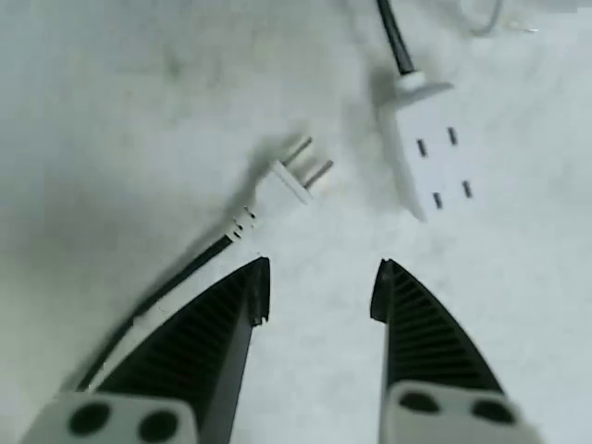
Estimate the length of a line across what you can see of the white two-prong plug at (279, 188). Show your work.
Physical size: about 4.7 cm
Endpoints: (233, 221), (319, 162)
Apparent size = sqrt((319 - 233)^2 + (221 - 162)^2) = 104 px
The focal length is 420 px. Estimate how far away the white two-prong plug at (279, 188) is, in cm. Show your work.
Distance from the camera = focal length * physical size / apparent size = 420 * 4.7 / 104 = 19.0 cm
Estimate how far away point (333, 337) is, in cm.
20.6
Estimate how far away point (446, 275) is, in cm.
19.7
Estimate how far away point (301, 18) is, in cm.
16.6
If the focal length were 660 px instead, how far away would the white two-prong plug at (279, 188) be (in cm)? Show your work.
Distance from the camera = focal length * physical size / apparent size = 660 * 4.7 / 104 = 29.8 cm
